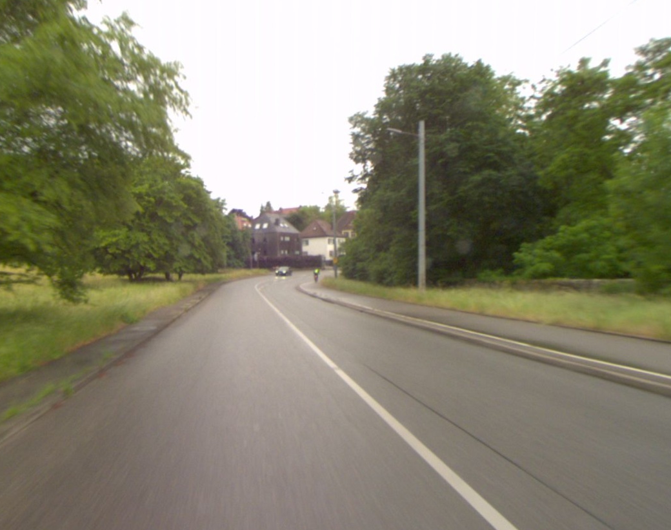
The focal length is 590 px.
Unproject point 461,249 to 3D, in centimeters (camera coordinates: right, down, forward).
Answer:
(853, -102, 4437)

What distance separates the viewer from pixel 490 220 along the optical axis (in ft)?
138

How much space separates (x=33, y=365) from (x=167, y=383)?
9.07ft

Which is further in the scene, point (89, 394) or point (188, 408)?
point (89, 394)

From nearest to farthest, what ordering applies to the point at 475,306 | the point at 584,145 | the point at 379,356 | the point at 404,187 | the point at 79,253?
the point at 379,356 → the point at 79,253 → the point at 475,306 → the point at 584,145 → the point at 404,187

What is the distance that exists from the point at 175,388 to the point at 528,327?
1113 cm

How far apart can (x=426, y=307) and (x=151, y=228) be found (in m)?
25.0

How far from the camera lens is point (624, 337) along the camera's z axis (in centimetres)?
1368

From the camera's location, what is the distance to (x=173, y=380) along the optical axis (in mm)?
9462

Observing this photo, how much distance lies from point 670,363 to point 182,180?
130ft

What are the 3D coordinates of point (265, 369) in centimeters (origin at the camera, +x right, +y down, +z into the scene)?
(-136, 192, 1058)

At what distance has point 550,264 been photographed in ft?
90.8

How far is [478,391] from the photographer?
868 cm

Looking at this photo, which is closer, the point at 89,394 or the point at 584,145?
the point at 89,394

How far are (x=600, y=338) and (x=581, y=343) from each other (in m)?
0.85

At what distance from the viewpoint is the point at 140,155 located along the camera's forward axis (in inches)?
553

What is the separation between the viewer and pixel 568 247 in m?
28.1

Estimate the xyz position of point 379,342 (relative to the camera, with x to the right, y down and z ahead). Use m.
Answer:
(0.94, 1.91, 14.82)

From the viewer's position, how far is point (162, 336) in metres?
16.2

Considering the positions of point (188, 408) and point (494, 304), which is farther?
point (494, 304)

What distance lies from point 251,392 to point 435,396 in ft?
8.48

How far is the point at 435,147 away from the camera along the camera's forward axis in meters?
35.0

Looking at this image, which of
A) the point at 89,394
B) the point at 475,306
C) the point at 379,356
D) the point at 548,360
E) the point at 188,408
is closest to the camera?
the point at 188,408
